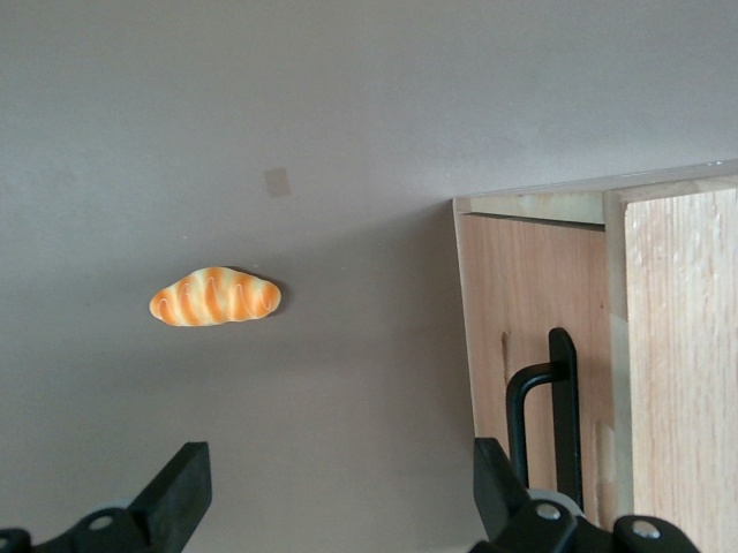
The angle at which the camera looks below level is 80°.
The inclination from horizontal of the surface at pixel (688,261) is 1°.
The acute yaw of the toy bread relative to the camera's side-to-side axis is 0°.
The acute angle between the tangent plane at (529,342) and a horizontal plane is 90°.
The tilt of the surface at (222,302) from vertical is 77°.
